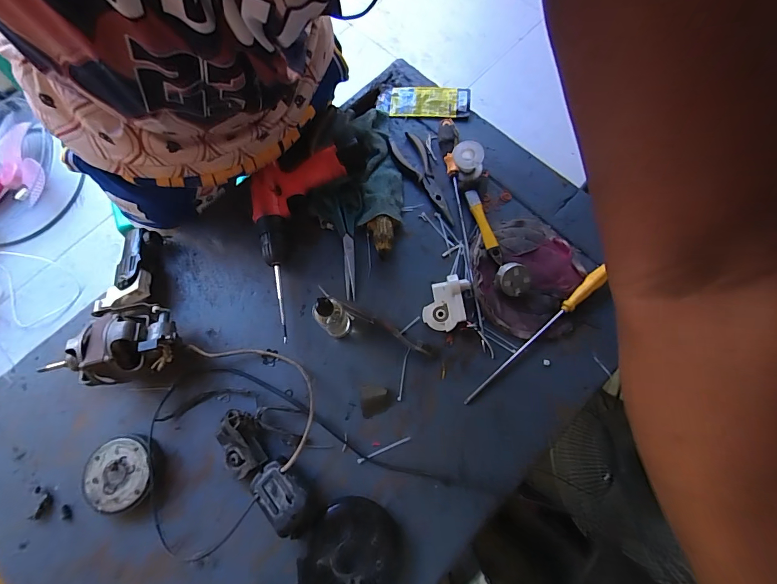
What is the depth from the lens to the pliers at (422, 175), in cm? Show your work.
Edges: (414, 134), (450, 224)
Physical size across the line of sight ≈ 16.6 cm
Size in the image = √((450 - 414)² + (224 - 134)²) = 97 px
Focal length ≈ 370 px
Distance = focal length · physical size / size in the image = 370 · 16.6 / 97 = 63.3 cm
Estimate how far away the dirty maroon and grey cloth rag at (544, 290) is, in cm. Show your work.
Edges: (557, 233), (487, 318)
Physical size across the line of sight ≈ 16.9 cm
Size in the image = √((557 - 487)² + (318 - 233)²) = 110 px
Distance = focal length · physical size / size in the image = 370 · 16.9 / 110 = 56.8 cm
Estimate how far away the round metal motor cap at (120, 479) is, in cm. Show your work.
Edges: (116, 437), (116, 513)
Physical size across the line of sight ≈ 10.4 cm
Size in the image = 513 - 437 = 76 px
Distance = focal length · physical size / size in the image = 370 · 10.4 / 76 = 50.6 cm
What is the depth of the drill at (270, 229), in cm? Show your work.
Edges: (345, 167), (283, 341)
Physical size across the line of sight ≈ 29.2 cm
Size in the image = √((345 - 283)² + (341 - 167)²) = 185 px
Distance = focal length · physical size / size in the image = 370 · 29.2 / 185 = 58.4 cm
